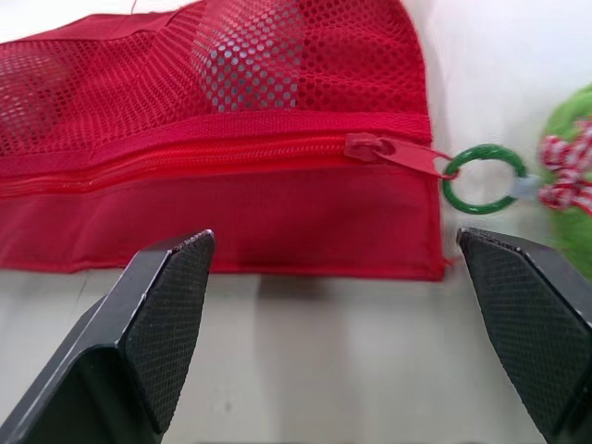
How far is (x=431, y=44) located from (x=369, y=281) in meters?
0.10

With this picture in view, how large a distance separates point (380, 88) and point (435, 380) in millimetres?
89

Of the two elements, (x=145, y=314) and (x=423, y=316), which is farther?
(x=423, y=316)

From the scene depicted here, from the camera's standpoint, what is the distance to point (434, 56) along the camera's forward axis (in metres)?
0.14

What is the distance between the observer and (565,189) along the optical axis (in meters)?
0.09

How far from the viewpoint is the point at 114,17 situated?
20.5cm

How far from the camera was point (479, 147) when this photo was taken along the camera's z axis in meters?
0.10

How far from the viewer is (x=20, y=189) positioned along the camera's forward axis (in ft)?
0.46

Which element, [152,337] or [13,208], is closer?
[152,337]

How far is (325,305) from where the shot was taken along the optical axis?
0.11 meters

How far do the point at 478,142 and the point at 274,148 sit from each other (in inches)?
2.68

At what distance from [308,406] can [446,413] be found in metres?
0.03

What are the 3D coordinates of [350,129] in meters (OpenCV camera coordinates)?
(0.016, -0.028, 0.107)

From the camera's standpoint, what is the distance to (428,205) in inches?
3.97

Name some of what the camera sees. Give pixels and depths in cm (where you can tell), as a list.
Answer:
- green ring (483,178)
- zip slider (388,151): 10.0 cm

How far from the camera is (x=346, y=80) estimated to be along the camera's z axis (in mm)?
120

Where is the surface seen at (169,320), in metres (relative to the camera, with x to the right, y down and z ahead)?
(-0.025, 0.019, 0.070)

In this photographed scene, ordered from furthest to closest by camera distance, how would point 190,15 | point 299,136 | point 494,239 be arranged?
1. point 190,15
2. point 299,136
3. point 494,239
